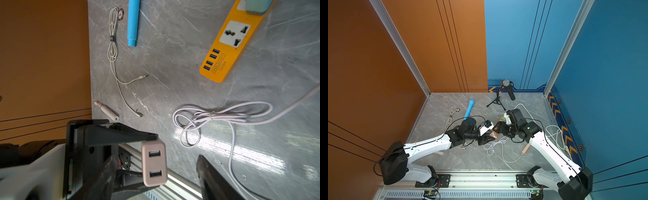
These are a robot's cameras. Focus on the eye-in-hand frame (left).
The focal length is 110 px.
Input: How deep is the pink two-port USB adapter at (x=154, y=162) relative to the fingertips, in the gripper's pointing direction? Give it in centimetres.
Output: 1.5 centimeters
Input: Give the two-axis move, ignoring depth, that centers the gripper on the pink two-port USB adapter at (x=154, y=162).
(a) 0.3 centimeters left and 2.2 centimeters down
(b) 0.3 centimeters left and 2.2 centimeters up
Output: a
